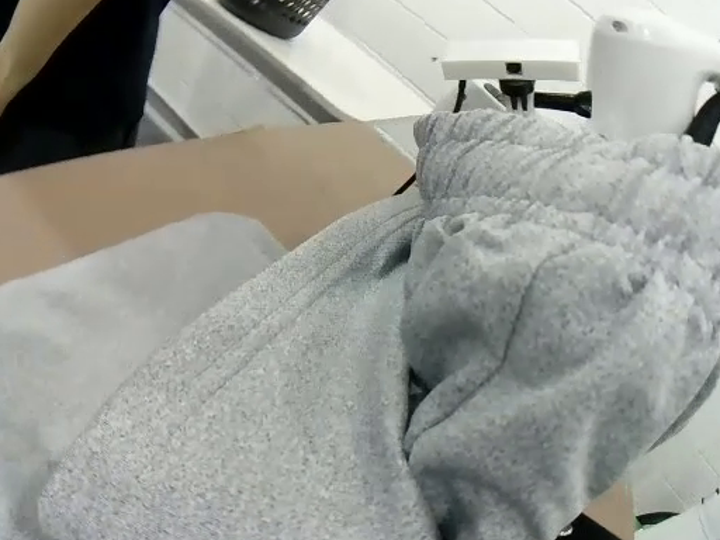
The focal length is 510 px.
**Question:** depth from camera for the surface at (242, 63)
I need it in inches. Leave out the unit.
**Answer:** 70.7

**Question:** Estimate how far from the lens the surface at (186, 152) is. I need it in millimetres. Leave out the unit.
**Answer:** 391

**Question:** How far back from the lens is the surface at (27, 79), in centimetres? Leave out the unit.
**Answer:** 34.1

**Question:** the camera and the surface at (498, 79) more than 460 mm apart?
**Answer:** no

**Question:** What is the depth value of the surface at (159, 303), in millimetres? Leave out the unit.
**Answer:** 268

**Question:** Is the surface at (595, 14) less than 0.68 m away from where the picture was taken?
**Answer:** no

